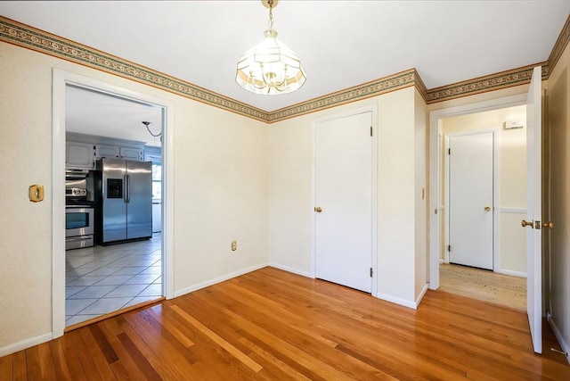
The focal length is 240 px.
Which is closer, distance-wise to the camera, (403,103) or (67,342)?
(67,342)

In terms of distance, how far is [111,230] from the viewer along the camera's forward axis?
5070 mm

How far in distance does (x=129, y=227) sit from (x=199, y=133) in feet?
12.6

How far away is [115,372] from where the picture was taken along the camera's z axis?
5.11 feet

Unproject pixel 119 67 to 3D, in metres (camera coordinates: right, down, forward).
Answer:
(-1.55, -1.15, 2.22)

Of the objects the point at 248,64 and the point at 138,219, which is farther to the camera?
the point at 138,219

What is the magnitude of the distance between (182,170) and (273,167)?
1.43 metres

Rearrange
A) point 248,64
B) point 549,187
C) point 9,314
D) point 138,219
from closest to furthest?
point 248,64 → point 9,314 → point 549,187 → point 138,219

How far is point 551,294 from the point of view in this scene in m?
2.15

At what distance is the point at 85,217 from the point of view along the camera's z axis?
4844 millimetres

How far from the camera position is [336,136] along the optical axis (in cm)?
299

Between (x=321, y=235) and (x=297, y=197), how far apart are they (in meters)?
0.62

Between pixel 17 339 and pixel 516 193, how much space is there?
5615mm

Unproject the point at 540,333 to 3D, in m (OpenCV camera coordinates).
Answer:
(1.84, 1.03, 1.70)

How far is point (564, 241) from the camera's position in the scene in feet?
5.90

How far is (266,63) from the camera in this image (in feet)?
4.82

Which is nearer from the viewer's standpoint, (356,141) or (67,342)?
(67,342)

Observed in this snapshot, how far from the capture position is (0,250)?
1685mm

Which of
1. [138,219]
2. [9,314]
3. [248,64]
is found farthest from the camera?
[138,219]

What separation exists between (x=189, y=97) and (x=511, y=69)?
11.2ft

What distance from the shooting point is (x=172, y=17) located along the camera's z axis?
1.67 metres

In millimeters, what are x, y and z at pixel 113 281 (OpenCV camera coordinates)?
(-2255, 1195, 3104)

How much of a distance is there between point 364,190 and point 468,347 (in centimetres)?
160
